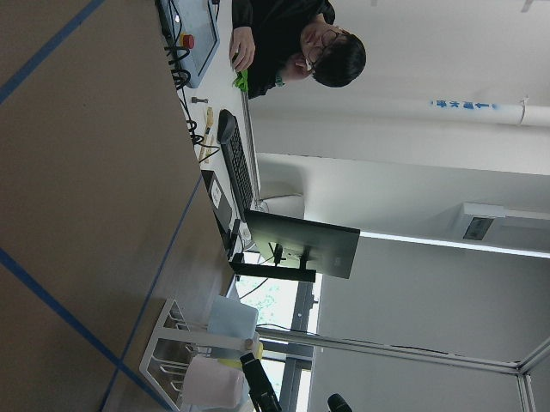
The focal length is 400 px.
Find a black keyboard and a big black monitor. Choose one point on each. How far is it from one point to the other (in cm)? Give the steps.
Black keyboard: pixel (228, 128), depth ≈ 122.9 cm
Big black monitor: pixel (308, 246), depth ≈ 119.8 cm
Offset in the image plane ≈ 43.6 cm
Depth offset = 122.9 − 119.8 = 3.1 cm
Distance = √(offset in the image plane² + depth offset²) = √(43.6² + 3.1²) = 43.7 cm
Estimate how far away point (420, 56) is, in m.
2.554
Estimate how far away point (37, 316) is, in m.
0.413
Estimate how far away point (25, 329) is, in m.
0.399
